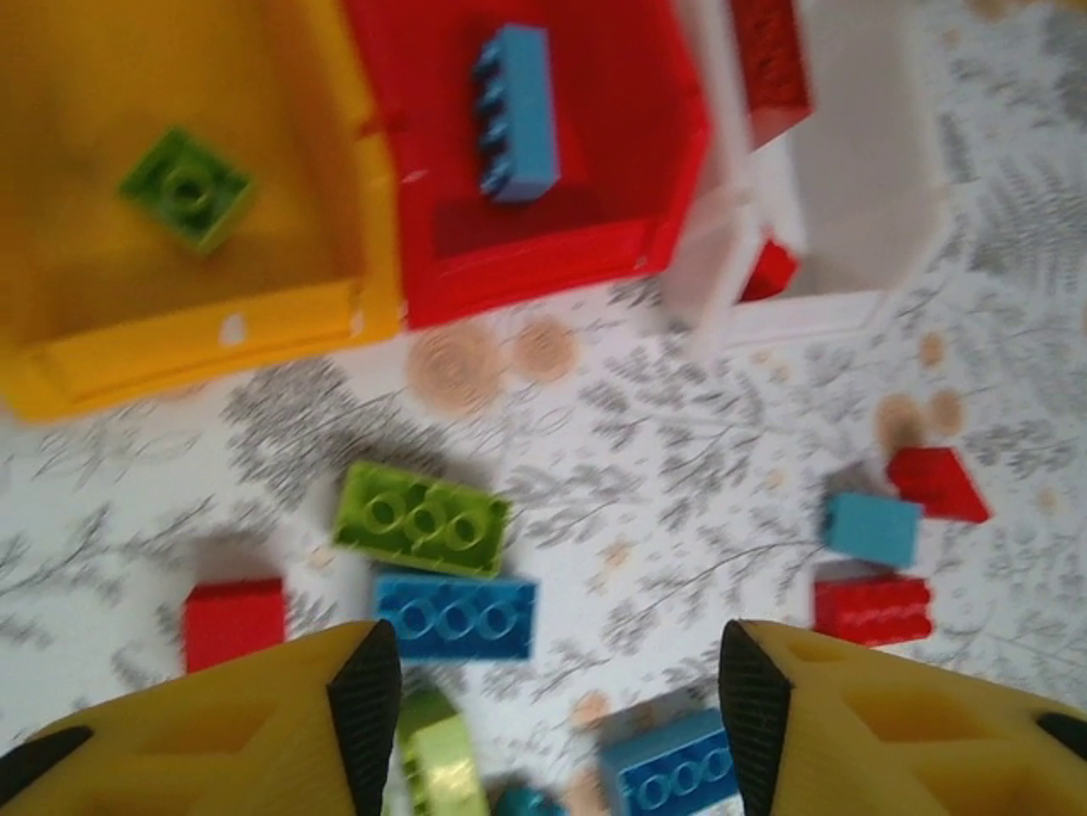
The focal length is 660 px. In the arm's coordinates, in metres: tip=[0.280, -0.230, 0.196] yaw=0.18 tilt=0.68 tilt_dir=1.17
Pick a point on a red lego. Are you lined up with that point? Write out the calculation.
Red lego: pixel (231, 619)
Going straight down, the gripper lands at: (379, 544)
Offset right in the picture ≈ -0.048 m
Offset up in the picture ≈ -0.021 m
Picture right, in the arm's axes = (cos(yaw), sin(yaw)) = (cos(0.18), sin(0.18)) = (0.984, 0.179)
Picture up, in the arm's axes = (-sin(yaw), cos(yaw)) = (-0.179, 0.984)
Move = offset right × picture right + offset up × picture up = -0.048 × (0.984, 0.179) + (-0.021) × (-0.179, 0.984) = (-0.043, -0.029) m
Goal = tip + move = (0.280, -0.230) + (-0.043, -0.029) = (0.237, -0.259) m
Length of the move = √((-0.043)² + (-0.029)²) = 0.052 m
Lined up (within 0.02 m)? 0.052 ≥ 0.02, so no
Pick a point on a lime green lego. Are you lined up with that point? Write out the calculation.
Lime green lego: pixel (182, 186)
Going straight down, the gripper lands at: (379, 544)
Offset right in the picture ≈ -0.069 m
Offset up in the picture ≈ 0.125 m
Picture right, in the arm's axes = (cos(yaw), sin(yaw)) = (cos(0.18), sin(0.18)) = (0.984, 0.179)
Picture up, in the arm's axes = (-sin(yaw), cos(yaw)) = (-0.179, 0.984)
Move = offset right × picture right + offset up × picture up = -0.069 × (0.984, 0.179) + 0.125 × (-0.179, 0.984) = (-0.090, 0.111) m
Goal = tip + move = (0.280, -0.230) + (-0.090, 0.111) = (0.190, -0.119) m
Length of the move = √((-0.090)² + 0.111²) = 0.143 m
Lined up (within 0.02 m)? 0.143 ≥ 0.02, so no
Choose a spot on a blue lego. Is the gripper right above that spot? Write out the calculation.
Blue lego: pixel (515, 106)
Going straight down, the gripper lands at: (379, 544)
Offset right in the picture ≈ 0.047 m
Offset up in the picture ≈ 0.171 m
Picture right, in the arm's axes = (cos(yaw), sin(yaw)) = (cos(0.18), sin(0.18)) = (0.984, 0.179)
Picture up, in the arm's axes = (-sin(yaw), cos(yaw)) = (-0.179, 0.984)
Move = offset right × picture right + offset up × picture up = 0.047 × (0.984, 0.179) + 0.171 × (-0.179, 0.984) = (0.016, 0.177) m
Goal = tip + move = (0.280, -0.230) + (0.016, 0.177) = (0.296, -0.053) m
Length of the move = √(0.016² + 0.177²) = 0.178 m
Lined up (within 0.02 m)? 0.178 ≥ 0.02, so no
